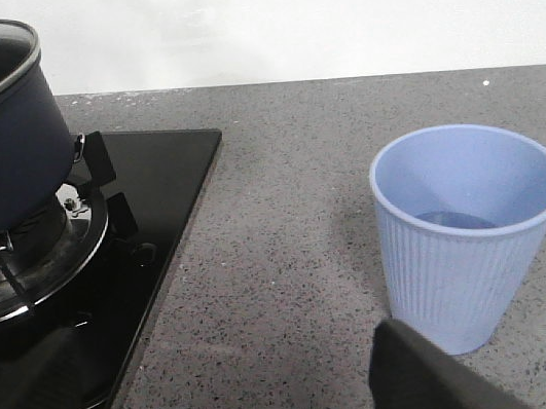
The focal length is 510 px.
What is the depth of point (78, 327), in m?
0.340
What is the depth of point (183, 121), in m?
0.531
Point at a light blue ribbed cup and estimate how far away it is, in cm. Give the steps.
Location: (464, 192)
Edge pixels: (462, 124), (462, 352)
Apparent span = 352 − 124 = 228 px
Actual span ≈ 12.2 cm
Distance = focal length × actual span ÷ apparent span = 510 × 12.2 ÷ 228 = 27.3 cm
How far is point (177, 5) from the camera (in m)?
0.523
